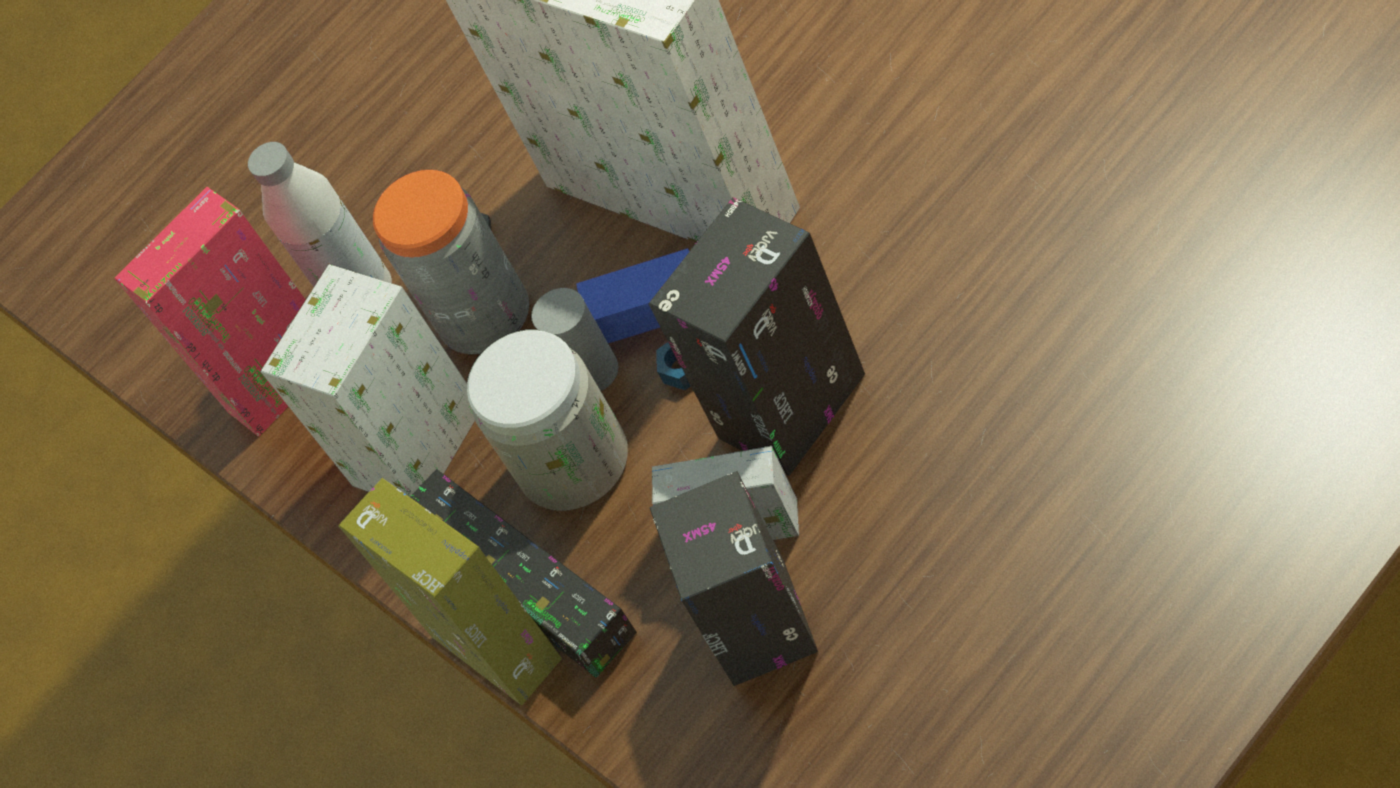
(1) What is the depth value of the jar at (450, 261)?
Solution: That's 1.61 meters.
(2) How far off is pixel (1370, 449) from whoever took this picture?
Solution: Roughly 1.48 meters.
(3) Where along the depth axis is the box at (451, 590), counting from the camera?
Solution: It's 1.42 meters away.
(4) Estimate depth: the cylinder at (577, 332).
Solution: Maybe 1.61 meters.
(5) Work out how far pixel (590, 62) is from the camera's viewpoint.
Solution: 1.56 meters, roughly.
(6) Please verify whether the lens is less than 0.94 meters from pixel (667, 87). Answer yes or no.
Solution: no
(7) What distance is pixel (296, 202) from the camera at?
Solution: It's about 1.66 meters away.
